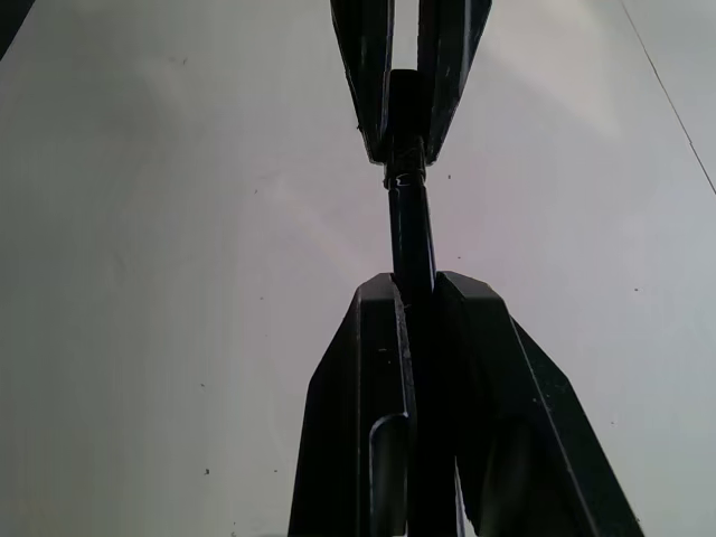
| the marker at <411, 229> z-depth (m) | 0.09 |
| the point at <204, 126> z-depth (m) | 0.22 |
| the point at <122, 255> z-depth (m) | 0.18 |
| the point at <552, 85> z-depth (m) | 0.27 |
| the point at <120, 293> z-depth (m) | 0.17 |
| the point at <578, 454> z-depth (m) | 0.06 |
